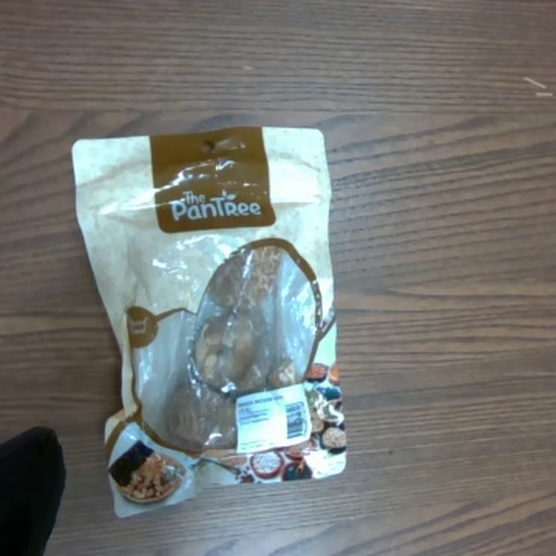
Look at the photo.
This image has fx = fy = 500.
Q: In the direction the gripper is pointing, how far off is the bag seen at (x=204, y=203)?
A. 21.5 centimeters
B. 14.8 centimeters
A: A
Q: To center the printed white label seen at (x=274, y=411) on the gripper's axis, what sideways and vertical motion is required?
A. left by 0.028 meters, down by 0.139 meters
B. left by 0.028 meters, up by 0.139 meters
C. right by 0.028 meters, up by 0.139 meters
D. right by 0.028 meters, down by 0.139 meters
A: A
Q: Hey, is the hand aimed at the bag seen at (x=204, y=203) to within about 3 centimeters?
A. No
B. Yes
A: A
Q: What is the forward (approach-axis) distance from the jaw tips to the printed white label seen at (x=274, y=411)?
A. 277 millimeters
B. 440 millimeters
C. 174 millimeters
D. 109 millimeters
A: C
